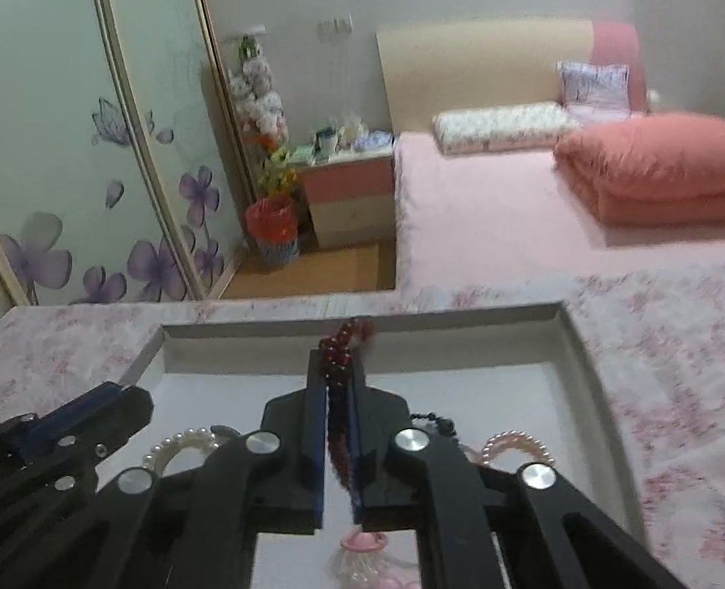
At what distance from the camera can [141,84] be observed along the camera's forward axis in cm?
128.8

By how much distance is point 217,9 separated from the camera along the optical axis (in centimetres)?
171.6

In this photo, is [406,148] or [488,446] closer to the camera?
[488,446]

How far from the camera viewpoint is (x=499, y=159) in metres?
1.516

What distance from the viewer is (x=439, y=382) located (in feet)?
0.900

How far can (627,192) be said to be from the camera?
2.936 feet

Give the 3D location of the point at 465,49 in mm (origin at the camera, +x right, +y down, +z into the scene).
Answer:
(534, -1196, 1727)

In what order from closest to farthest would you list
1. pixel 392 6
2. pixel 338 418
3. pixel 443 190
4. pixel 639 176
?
pixel 338 418, pixel 639 176, pixel 443 190, pixel 392 6

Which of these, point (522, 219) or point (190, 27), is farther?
point (190, 27)

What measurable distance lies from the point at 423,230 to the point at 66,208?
1.075m

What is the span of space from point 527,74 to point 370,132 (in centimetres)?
89.0

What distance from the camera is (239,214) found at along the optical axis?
216.3 cm

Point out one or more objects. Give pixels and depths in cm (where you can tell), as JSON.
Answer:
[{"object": "white pearl bracelet", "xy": [181, 444]}, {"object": "dark red bead string", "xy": [340, 361]}, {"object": "tray", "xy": [577, 355], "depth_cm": 23.8}, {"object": "pink bead bracelet", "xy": [515, 444]}]

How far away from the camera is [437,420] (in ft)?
0.784

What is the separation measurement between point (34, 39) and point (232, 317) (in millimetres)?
1200

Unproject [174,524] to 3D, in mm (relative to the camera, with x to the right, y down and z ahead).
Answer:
(-34, 44, 62)

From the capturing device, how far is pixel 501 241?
1025mm

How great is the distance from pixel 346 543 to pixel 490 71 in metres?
2.108
